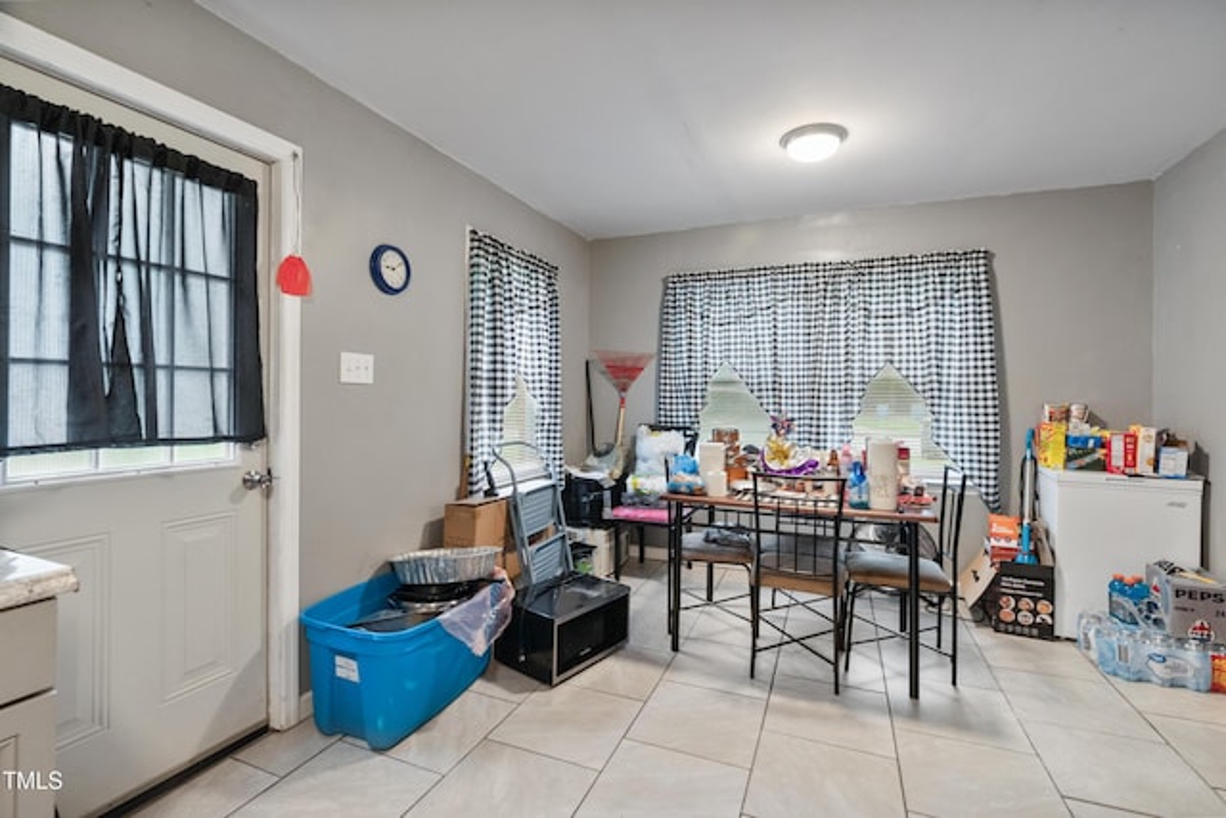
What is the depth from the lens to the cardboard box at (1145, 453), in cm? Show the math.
Opposite edges: (1144, 426), (1142, 475)
Physical size across the line of sight: about 24.7 cm
Apparent size = sqrt((1144 - 1142)^2 + (475 - 426)^2) = 49 px
Focal length: about 540 px
Distance = focal length * physical size / apparent size = 540 * 24.7 / 49 = 272.2 cm
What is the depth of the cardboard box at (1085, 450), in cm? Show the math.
Opposite edges: (1066, 452), (1106, 452)
Physical size across the line of sight: about 21.2 cm
Apparent size = 1106 - 1066 = 40 px
Distance = focal length * physical size / apparent size = 540 * 21.2 / 40 = 286.2 cm
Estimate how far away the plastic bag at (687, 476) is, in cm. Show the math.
Opposite edges: (685, 453), (685, 493)
Physical size across the line of sight: about 19.5 cm
Apparent size = 493 - 453 = 40 px
Distance = focal length * physical size / apparent size = 540 * 19.5 / 40 = 263.2 cm
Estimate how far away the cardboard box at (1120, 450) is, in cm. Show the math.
Opposite edges: (1122, 431), (1122, 474)
Physical size across the line of sight: about 22.2 cm
Apparent size = 474 - 431 = 43 px
Distance = focal length * physical size / apparent size = 540 * 22.2 / 43 = 278.8 cm
